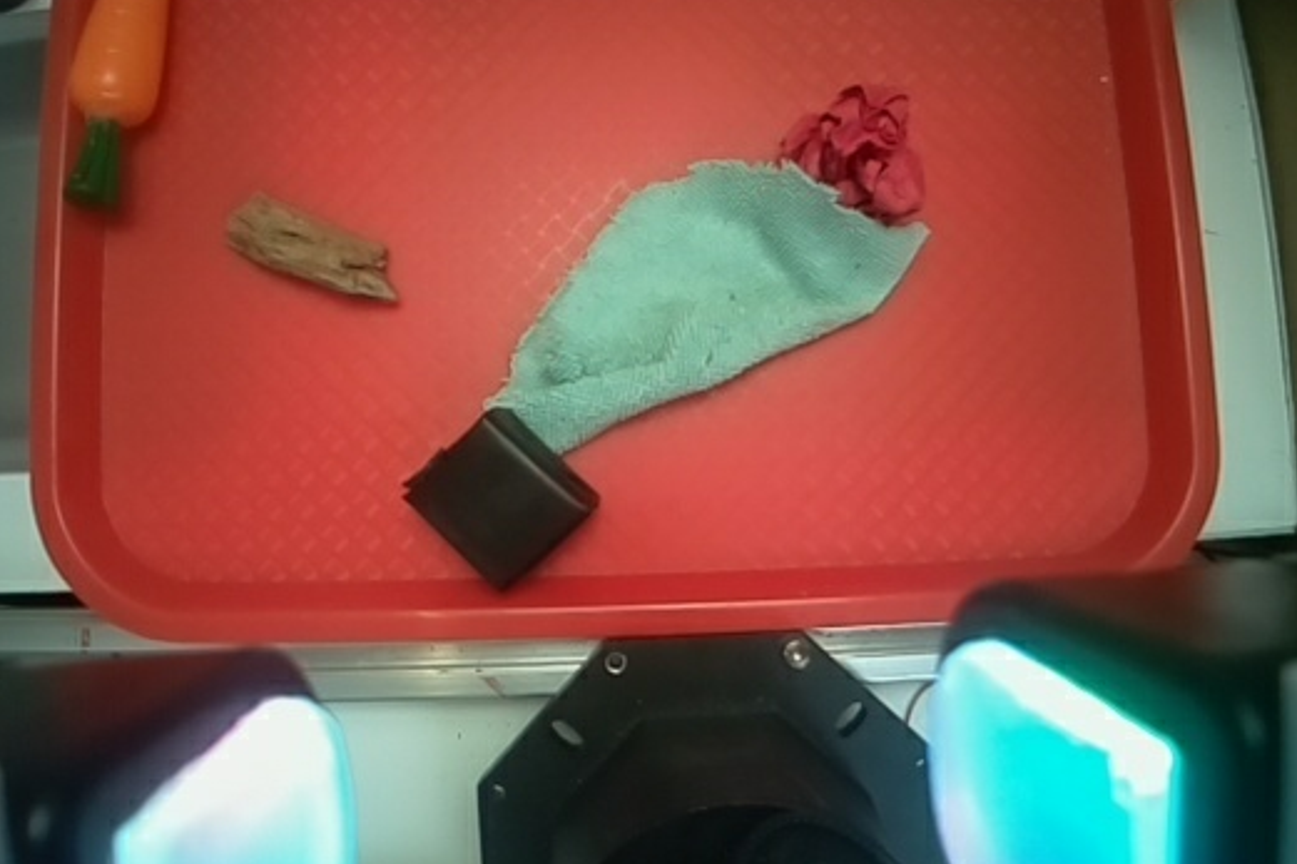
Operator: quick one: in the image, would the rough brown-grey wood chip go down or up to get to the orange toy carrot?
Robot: Up
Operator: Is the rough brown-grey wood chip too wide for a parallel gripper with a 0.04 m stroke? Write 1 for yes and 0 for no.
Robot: 0
